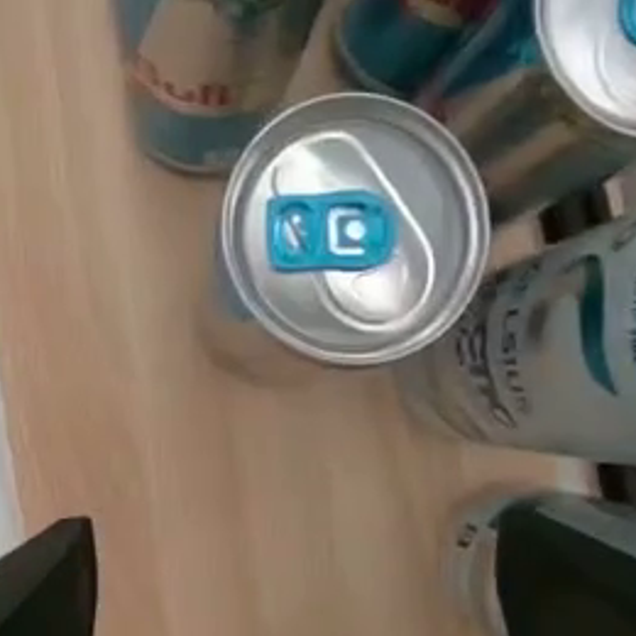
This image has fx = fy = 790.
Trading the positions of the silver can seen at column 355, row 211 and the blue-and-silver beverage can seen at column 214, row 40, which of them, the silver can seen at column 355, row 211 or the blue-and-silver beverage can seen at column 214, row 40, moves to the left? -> The silver can
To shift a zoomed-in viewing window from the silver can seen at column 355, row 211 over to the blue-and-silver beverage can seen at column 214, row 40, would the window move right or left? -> Left
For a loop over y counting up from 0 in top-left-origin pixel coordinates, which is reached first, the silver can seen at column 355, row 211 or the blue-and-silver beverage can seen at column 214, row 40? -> The blue-and-silver beverage can
